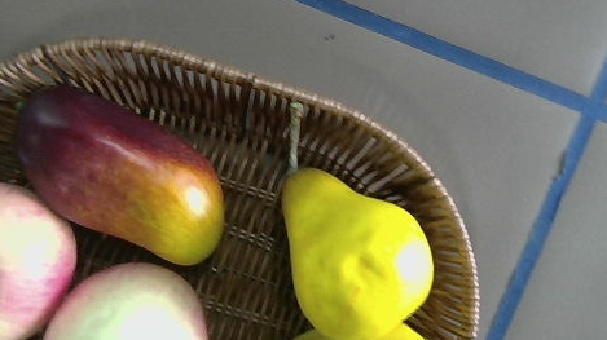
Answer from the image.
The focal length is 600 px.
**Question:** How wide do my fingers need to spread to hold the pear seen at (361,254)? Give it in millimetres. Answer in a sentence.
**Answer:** Side to side, the width of the pear seen at (361,254) is about 66mm.

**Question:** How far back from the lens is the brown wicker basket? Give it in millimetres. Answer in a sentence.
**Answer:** The estimated depth of the brown wicker basket from the camera is 326mm.

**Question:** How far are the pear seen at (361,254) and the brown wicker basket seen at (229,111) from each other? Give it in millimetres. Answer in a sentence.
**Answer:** From the pear seen at (361,254) to the brown wicker basket seen at (229,111) it is 110mm.

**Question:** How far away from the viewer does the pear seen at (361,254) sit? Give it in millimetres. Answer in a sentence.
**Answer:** The pear seen at (361,254) sits 270mm from the camera.

